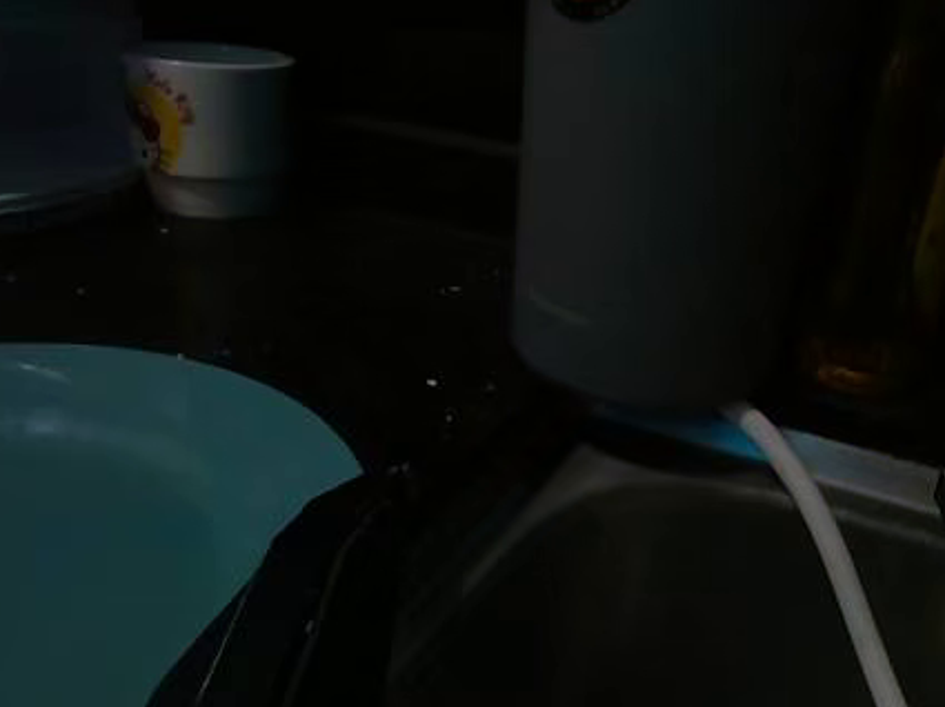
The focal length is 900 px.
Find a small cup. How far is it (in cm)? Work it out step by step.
Location: (207, 105)
Endpoints: (132, 130), (285, 130)
Apparent size = 285 - 132 = 153 px
Real size ≈ 7.5 cm
Distance = focal length · real size / apparent size = 900 · 7.5 / 153 = 44.1 cm
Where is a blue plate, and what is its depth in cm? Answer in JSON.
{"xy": [112, 488], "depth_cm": 24.7}
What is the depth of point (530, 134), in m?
0.326
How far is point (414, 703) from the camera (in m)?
0.256
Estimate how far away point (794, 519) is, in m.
0.342
